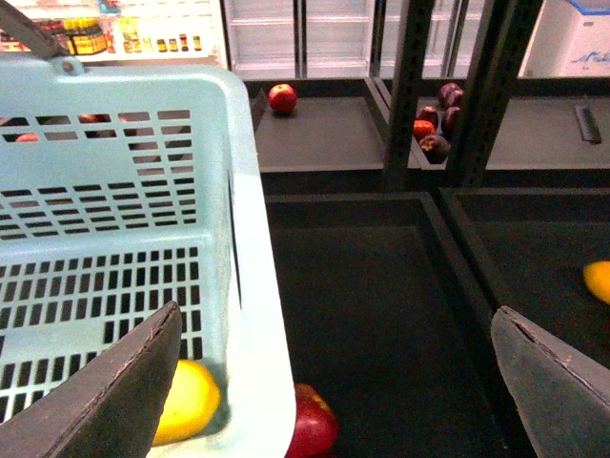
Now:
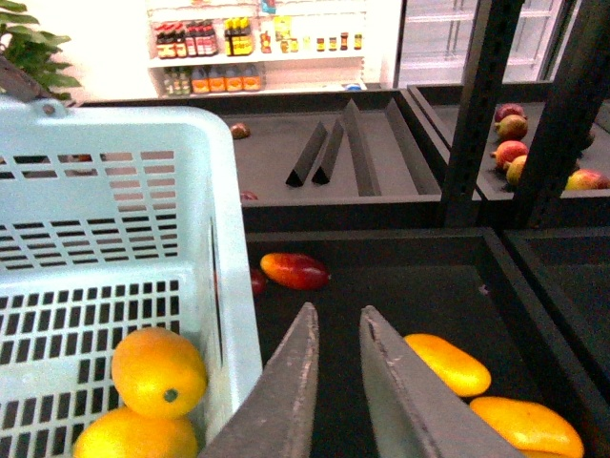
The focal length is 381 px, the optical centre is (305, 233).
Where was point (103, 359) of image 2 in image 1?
[122, 321]
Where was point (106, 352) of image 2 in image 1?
[129, 314]
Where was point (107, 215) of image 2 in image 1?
[126, 179]
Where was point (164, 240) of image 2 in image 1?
[182, 206]
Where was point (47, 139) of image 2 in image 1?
[67, 98]
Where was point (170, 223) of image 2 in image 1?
[188, 188]
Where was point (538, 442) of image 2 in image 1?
hidden
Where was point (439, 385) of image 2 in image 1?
on the gripper
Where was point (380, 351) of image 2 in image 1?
on the gripper
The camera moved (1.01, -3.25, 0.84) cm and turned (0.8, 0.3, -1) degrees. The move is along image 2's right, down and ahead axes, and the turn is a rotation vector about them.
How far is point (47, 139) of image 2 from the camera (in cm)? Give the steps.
Match in image 1: (67, 98)
Lens distortion: small
With the camera's turn undone = (67, 98) rotated by (-0.8, -0.3, 1) degrees = (68, 99)
Parallax in y = 99 − 139 = -40 px
Pixels from centre = 99 − 233 = -134 px
Depth = (focal length × move down − pixels from centre × move ahead) / parallax = (381 × (-3.25) − (-134) × 0.84) / (-40) = (-1238.25 − (-112.56)) / (-40) = -1125.69 / (-40) = 28.1 cm
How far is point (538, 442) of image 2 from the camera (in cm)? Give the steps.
Match in image 1: hidden, so can't triangulate
Depth by eye ≈ 43.2 cm
